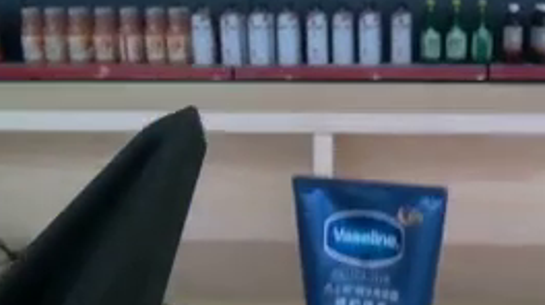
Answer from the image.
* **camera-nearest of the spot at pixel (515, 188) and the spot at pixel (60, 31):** the spot at pixel (515, 188)
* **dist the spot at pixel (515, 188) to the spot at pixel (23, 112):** 17.9 inches
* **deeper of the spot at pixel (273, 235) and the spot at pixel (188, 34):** the spot at pixel (188, 34)
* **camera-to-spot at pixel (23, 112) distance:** 25.7 inches
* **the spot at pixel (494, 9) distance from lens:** 74.9 inches
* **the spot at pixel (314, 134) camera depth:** 22.6 inches
